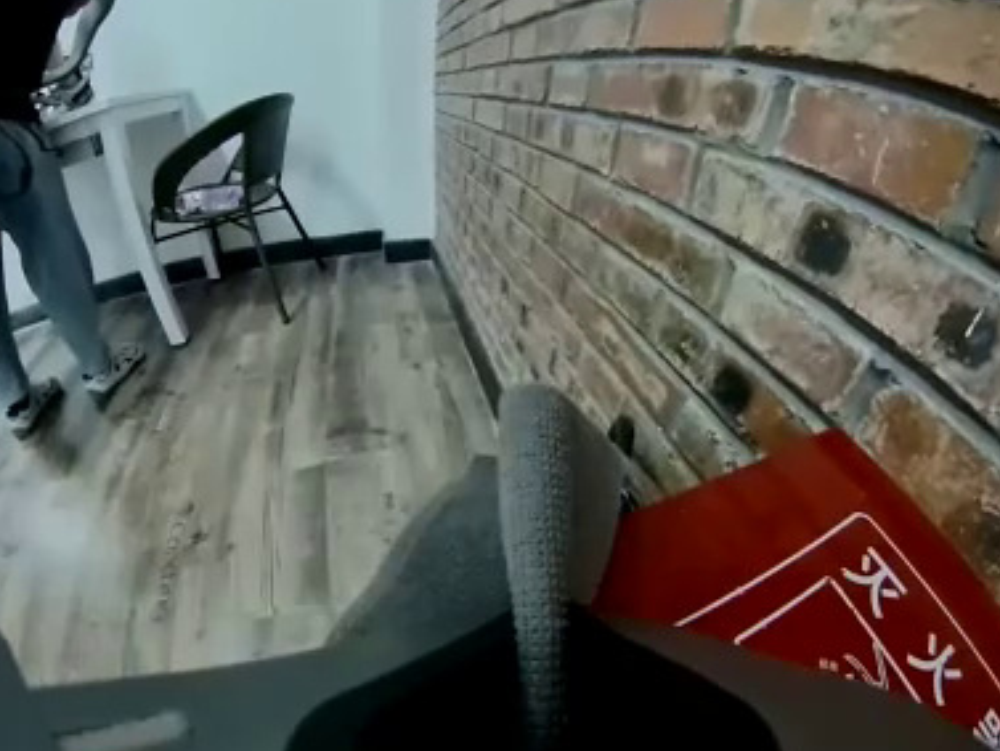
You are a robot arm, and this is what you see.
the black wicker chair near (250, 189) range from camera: 95.7 cm
